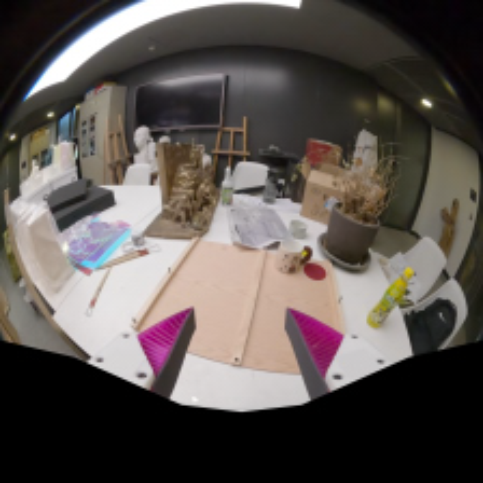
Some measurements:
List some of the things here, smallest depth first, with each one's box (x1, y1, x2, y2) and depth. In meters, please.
- yellow spray bottle: [367, 267, 414, 328], 0.376 m
- wooden drawing board: [136, 242, 345, 373], 0.536 m
- patterned ceramic cup: [276, 239, 313, 274], 0.605 m
- dark red disc: [304, 263, 326, 280], 0.665 m
- newspaper sheet: [229, 207, 289, 248], 0.890 m
- cardboard box: [300, 166, 345, 224], 0.918 m
- white chair: [123, 164, 151, 185], 1.881 m
- white chair: [233, 162, 267, 192], 1.966 m
- black television: [136, 73, 226, 132], 2.057 m
- wooden easel: [104, 114, 132, 185], 2.218 m
- wooden easel: [211, 116, 250, 177], 2.447 m

